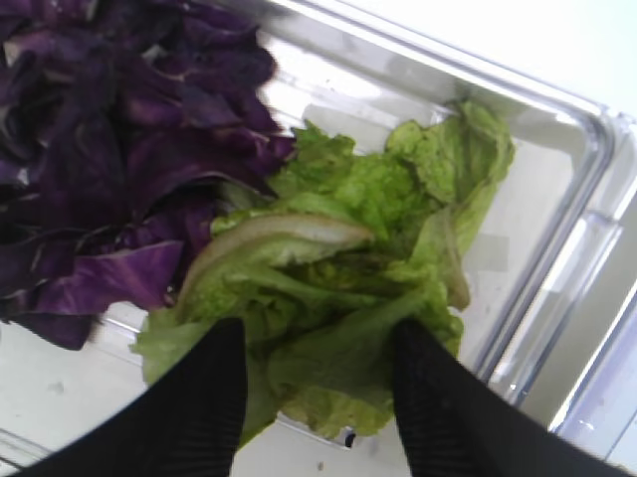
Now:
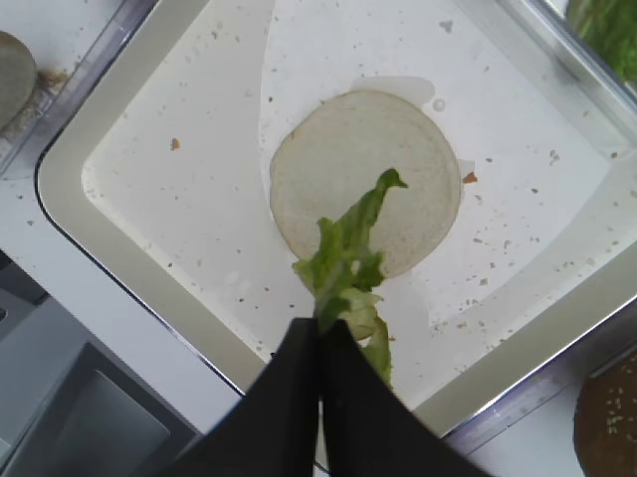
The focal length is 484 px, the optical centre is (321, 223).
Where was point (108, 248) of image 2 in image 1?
out of view
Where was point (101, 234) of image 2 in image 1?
out of view
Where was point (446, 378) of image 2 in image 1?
out of view
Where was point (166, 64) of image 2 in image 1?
out of view
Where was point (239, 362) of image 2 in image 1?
out of view
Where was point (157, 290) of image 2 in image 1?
out of view
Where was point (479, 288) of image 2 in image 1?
out of view
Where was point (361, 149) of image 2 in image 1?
out of view
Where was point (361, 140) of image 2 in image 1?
out of view
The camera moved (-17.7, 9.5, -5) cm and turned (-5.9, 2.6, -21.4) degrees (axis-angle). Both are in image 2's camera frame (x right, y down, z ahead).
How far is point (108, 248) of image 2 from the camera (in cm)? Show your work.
Match in image 1: out of view, so can't triangulate
Estimated depth ≈ 27.0 cm
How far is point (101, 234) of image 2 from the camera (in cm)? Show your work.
Match in image 1: out of view, so can't triangulate
Estimated depth ≈ 27.2 cm
